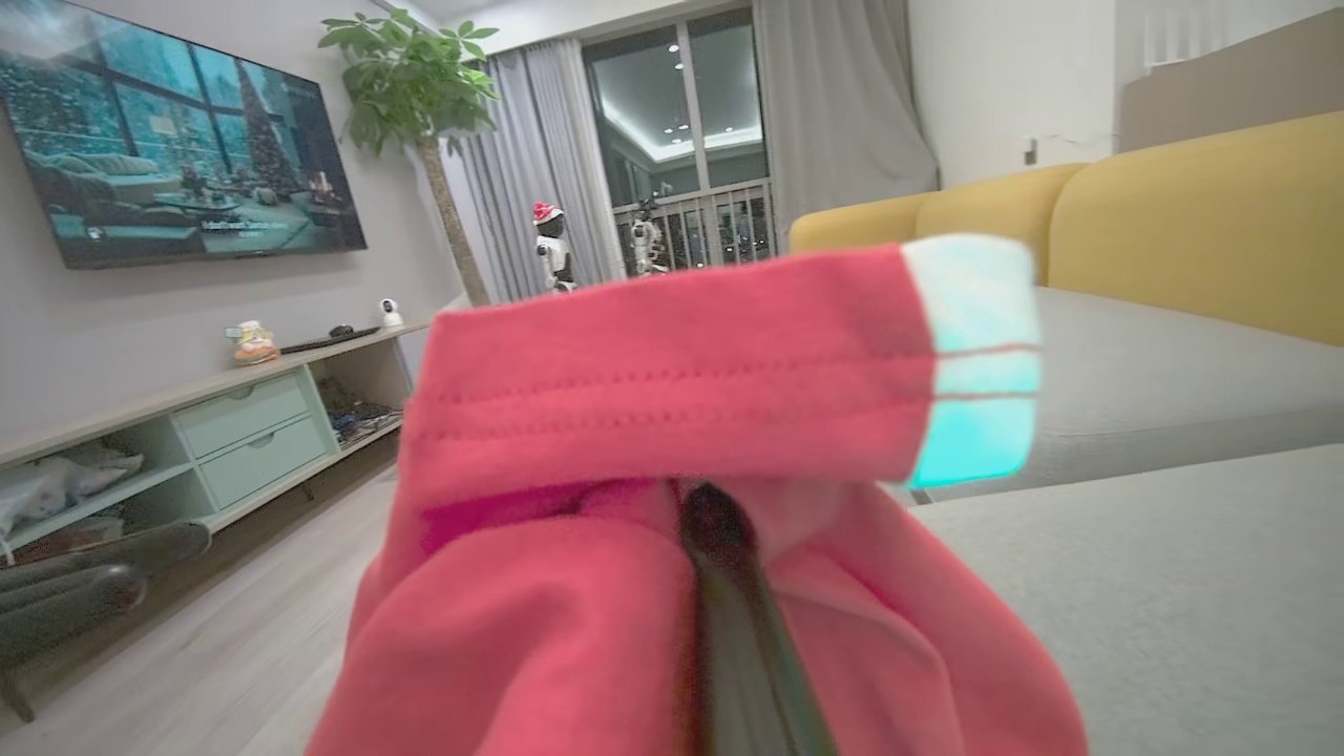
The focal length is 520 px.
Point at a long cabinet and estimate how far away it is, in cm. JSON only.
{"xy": [243, 431], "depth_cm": 152.2}
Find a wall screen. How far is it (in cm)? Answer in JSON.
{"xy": [180, 148], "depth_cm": 167.0}
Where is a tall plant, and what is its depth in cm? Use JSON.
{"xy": [410, 74], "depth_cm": 257.8}
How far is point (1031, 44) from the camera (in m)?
2.074
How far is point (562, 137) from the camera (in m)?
3.663
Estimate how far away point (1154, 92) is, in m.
1.503
